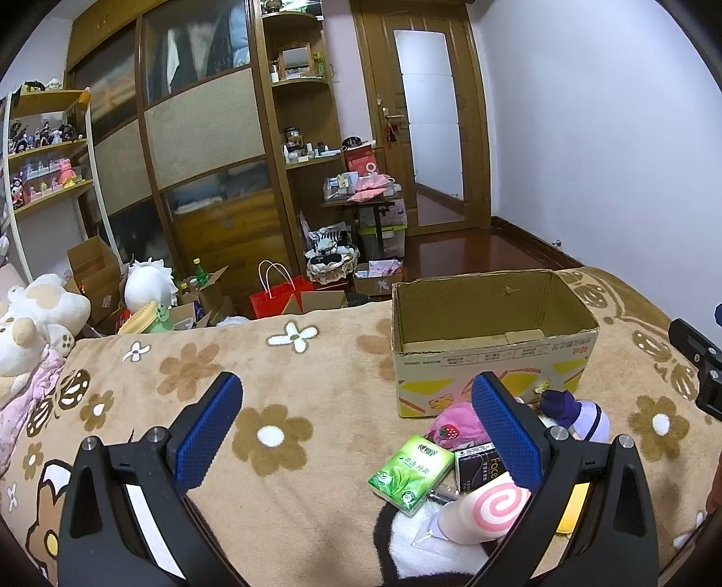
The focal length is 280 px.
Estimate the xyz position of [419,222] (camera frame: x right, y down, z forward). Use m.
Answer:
(0.493, -0.571, 2.113)

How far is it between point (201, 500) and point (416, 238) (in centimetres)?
211.7

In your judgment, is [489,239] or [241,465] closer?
[241,465]

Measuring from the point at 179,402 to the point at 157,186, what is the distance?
131.2 cm

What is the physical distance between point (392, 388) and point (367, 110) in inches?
72.81

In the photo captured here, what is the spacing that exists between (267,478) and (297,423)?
0.087 m

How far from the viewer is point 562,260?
136.8cm

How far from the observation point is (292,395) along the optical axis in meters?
0.371

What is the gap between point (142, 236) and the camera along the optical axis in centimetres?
132.5

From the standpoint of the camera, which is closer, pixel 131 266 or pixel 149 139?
pixel 131 266

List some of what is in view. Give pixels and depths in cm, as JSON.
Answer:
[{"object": "purple plush doll", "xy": [582, 416], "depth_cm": 19.7}, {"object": "red bag", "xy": [280, 298], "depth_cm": 95.3}, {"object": "green tissue pack", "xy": [411, 470], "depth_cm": 22.4}, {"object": "pink-swirl soft toy", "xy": [488, 510], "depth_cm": 15.0}, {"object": "blanket", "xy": [293, 407], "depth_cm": 35.3}, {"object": "cluttered small table", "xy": [361, 199], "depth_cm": 116.0}]

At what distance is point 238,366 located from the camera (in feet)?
1.439

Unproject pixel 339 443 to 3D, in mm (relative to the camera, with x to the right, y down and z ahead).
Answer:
(-21, 175, 295)

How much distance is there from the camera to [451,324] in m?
0.398

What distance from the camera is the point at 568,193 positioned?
3.904ft

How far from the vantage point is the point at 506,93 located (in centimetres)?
136.9

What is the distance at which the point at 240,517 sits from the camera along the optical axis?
209mm

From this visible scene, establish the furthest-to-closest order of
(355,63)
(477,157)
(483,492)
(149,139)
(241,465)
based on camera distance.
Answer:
(477,157) > (355,63) > (149,139) > (241,465) > (483,492)
